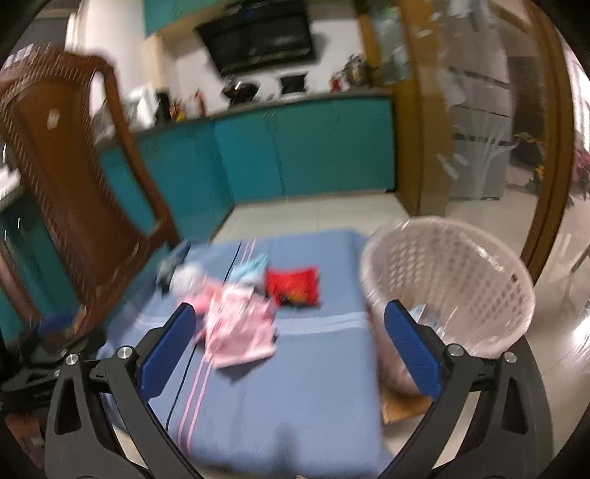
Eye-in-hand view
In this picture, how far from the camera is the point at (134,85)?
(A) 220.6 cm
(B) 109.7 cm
(B) 109.7 cm
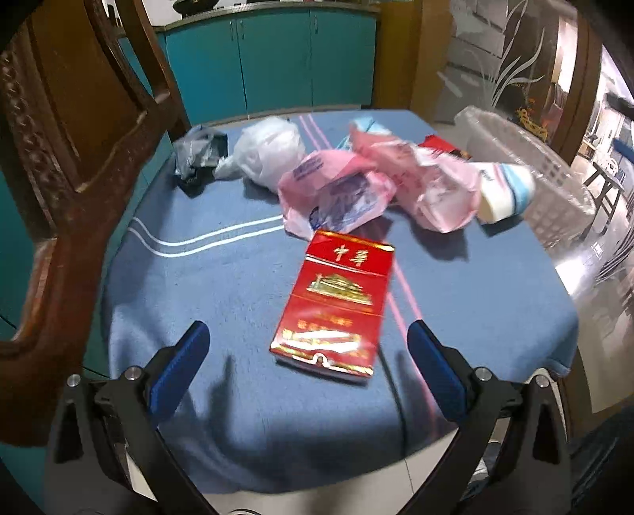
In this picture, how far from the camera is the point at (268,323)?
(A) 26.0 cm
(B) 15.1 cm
(B) 15.1 cm
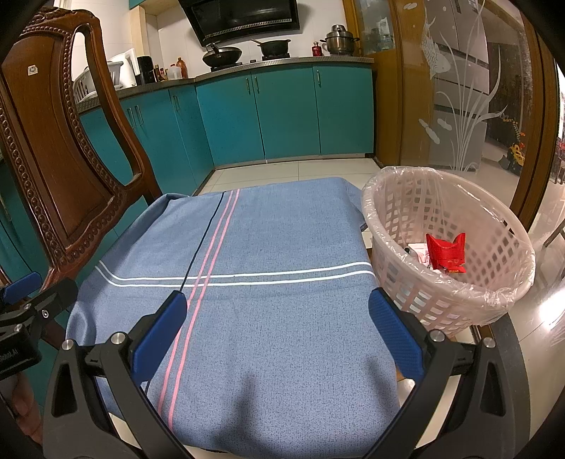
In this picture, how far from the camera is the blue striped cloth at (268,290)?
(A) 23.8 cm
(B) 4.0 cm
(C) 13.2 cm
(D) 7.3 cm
(A) 23.8 cm
